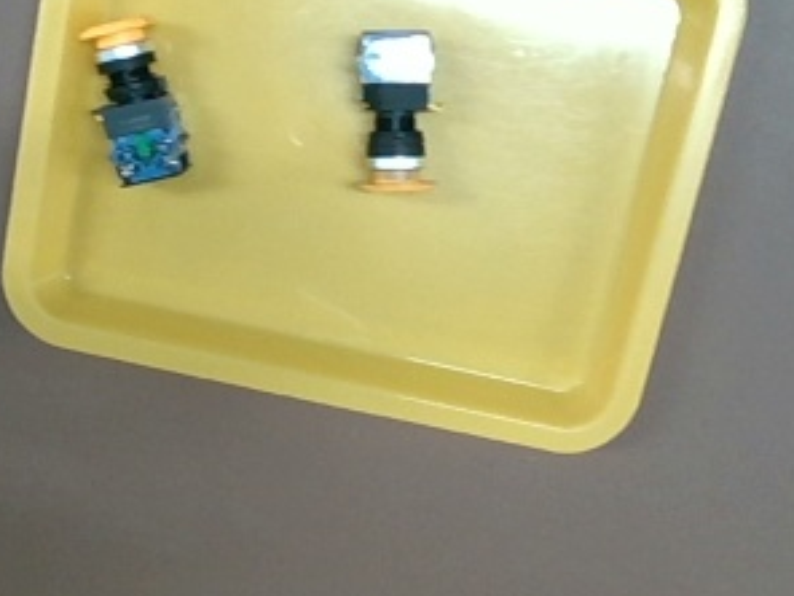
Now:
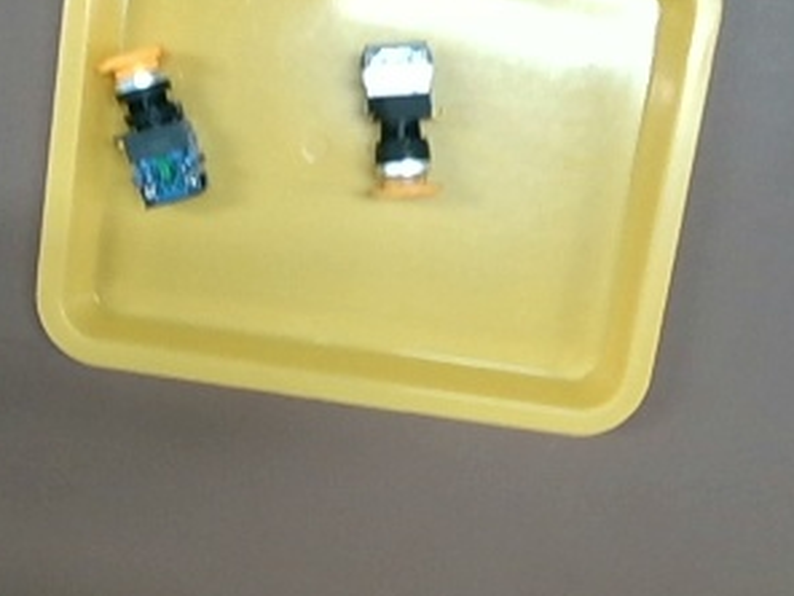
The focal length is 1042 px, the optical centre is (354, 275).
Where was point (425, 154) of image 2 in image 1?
[419, 149]
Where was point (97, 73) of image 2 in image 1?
[78, 41]
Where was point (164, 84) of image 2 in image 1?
[149, 57]
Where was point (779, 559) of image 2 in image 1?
[759, 590]
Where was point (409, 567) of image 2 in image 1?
[376, 574]
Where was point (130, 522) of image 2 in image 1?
[90, 508]
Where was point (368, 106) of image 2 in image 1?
[363, 93]
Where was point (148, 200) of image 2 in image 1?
[125, 177]
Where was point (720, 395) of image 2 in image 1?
[711, 419]
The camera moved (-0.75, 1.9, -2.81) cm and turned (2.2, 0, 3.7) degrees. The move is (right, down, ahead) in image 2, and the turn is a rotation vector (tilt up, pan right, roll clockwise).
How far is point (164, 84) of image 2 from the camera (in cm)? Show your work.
Same point in image 1: (149, 57)
Lens distortion: small
With the camera's turn undone = (149, 57) rotated by (-2.2, 0, -3.7) degrees = (138, 112)
Shift in y = 112 - 84 = 28 px
Pixels from centre = 112 - 275 = -163 px
Depth = (focal length * move down - pixels from centre * move ahead) / shift = (1042 * 1.9 - (-163) * (-2.81)) / 28 = (1979.8 - 458.03) / 28 = 1521.77 / 28 = 54.3 cm
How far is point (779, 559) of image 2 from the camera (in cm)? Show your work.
Same point in image 1: (759, 590)
Lens distortion: small
With the camera's turn undone = (759, 590) rotated by (-2.2, 0, -3.7) degrees = (785, 607)
Shift in y = 607 - 559 = 48 px
Pixels from centre = 607 - 275 = 332 px
Depth = (focal length * move down - pixels from centre * move ahead) / shift = (1042 * 1.9 - 332 * (-2.81)) / 48 = (1979.8 - (-932.92)) / 48 = 2912.72 / 48 = 60.7 cm
